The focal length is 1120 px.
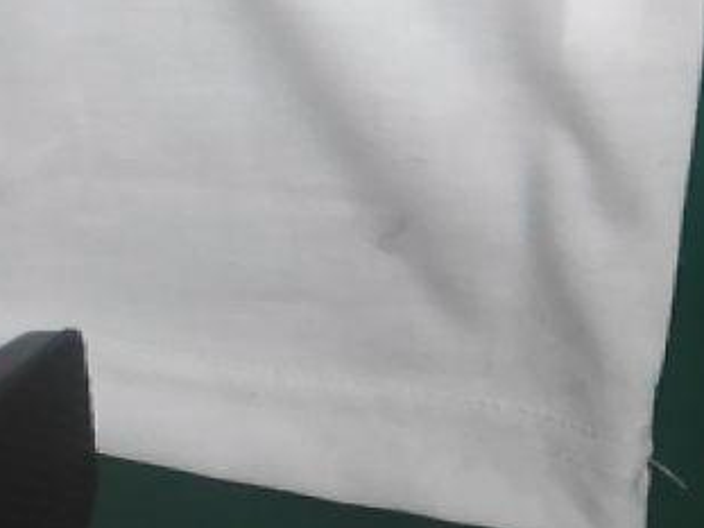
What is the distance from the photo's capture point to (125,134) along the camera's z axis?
0.213 metres

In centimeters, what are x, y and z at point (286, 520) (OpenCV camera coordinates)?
(-1.2, 4.8, 22.6)

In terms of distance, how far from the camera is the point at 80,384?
12.5 centimetres

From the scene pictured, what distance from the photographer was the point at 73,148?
21.7 cm

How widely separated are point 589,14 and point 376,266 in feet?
0.195

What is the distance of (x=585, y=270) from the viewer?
0.630 ft

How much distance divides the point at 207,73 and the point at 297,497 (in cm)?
8.2

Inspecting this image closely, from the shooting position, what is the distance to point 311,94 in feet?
0.656

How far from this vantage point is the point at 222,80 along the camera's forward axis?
0.670 ft

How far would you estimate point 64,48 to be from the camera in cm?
21.1

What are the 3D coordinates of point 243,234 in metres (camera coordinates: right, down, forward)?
(-0.020, -0.006, 0.211)

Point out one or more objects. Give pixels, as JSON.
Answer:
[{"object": "fine loose thread", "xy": [671, 474]}]

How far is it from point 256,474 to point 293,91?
0.243 ft

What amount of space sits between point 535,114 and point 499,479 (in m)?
0.067

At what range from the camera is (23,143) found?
0.219 metres
